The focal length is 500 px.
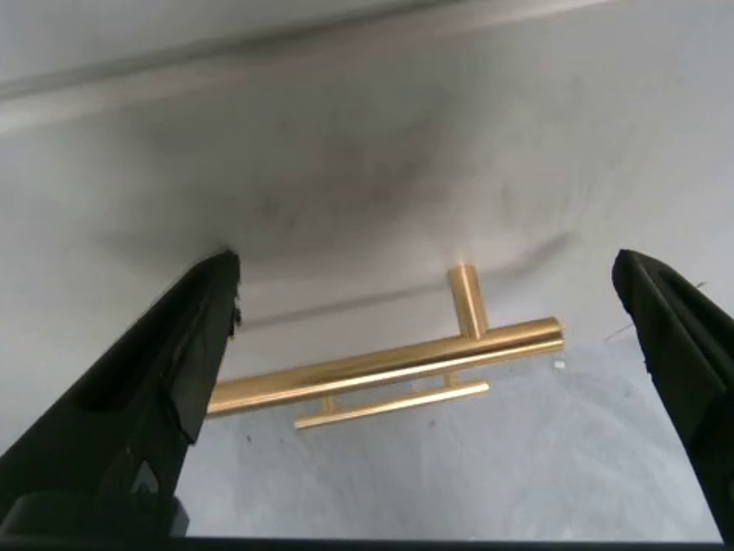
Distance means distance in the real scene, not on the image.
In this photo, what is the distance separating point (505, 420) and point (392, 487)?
152 millimetres

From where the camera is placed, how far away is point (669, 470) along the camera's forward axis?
1.777 ft

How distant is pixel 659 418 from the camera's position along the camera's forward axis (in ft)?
1.82

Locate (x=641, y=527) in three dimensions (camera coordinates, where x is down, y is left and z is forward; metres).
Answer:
(0.278, -0.303, 0.536)

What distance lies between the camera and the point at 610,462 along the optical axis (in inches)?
21.69

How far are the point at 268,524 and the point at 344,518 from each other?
0.09 m

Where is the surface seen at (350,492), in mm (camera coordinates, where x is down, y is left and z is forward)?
(249, 18, 580)

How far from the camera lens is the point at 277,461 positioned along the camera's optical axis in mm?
598

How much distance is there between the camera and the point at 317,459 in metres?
0.59

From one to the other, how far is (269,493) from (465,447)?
9.22 inches

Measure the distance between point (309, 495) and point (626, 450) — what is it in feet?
1.20

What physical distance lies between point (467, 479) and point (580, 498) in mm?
127

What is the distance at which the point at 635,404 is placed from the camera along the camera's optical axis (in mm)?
560

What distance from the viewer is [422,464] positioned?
57.6 centimetres

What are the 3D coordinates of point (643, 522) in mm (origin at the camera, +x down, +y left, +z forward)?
(273, -305, 536)

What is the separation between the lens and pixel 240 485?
59.8cm

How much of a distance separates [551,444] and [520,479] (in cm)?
5.3

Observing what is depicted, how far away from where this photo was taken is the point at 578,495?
0.55 m
